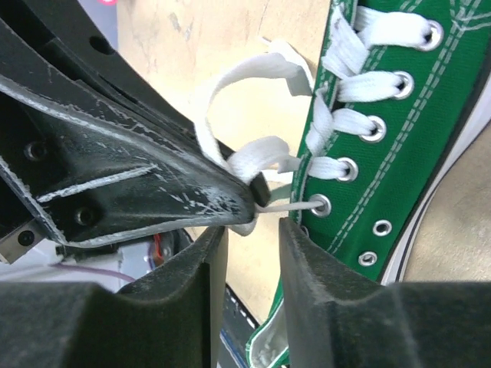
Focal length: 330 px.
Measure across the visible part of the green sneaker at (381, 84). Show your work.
Physical size ≈ 7.1 cm
Endpoints: (322, 46), (471, 142)
Size in pixels = sqrt((471 - 322)^2 + (142 - 46)^2) = 177 px
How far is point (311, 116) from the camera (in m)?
0.139
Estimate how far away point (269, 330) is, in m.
0.184
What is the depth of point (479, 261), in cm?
15.0
